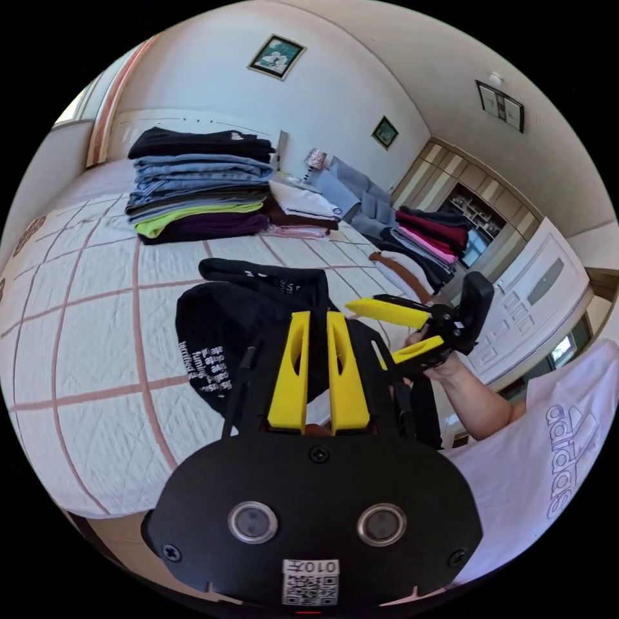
- Camera distance of the point at (458, 209) in m? Roughly is fine. Leave out the unit.
= 3.16
- Can you tell how far the point at (393, 175) is from the camera in m? Roughly is fine. Leave out the unit.
= 3.28
- What's the depth to the point at (170, 296) in m? Roughly is fine. Leave out the unit.
= 0.33
- Say whether the point at (168, 207) is located less than 0.19 m from the camera that shot this. Yes or no?
= no
- I want to know how far the point at (278, 157) is from the camera. (Unit: m) Roughly is fine. Leave out the unit.
= 1.93
- Out of the point at (279, 251) and the point at (378, 274), which is closer in?
= point at (279, 251)
- what's the real distance the point at (168, 207) to the point at (378, 274)
(Unit: m) Roughly is fine. Leave out the unit.
= 0.97
